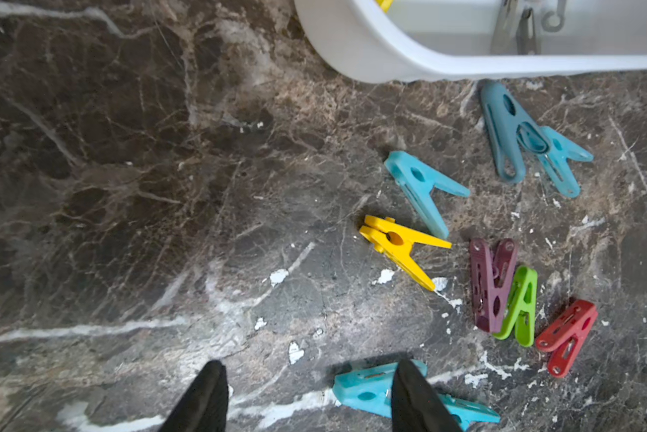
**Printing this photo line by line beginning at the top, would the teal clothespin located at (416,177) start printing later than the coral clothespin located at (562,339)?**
No.

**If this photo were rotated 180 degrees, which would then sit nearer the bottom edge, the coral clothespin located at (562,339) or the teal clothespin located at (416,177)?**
The teal clothespin.

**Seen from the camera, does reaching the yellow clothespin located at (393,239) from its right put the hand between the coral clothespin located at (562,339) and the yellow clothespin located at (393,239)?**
Yes.

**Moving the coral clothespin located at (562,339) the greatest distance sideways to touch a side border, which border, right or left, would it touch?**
Left.

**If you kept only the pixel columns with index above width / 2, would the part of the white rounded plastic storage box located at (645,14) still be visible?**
Yes.

